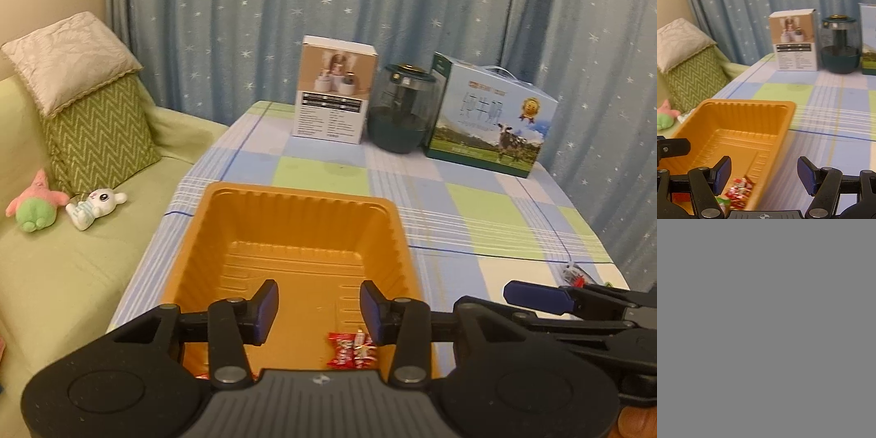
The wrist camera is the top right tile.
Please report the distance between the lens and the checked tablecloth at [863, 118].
346 mm
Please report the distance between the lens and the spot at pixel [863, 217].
49 mm
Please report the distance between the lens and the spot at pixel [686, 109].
1137 mm
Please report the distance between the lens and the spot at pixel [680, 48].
1038 mm
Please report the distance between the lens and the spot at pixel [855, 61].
480 mm
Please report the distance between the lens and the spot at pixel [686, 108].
1136 mm
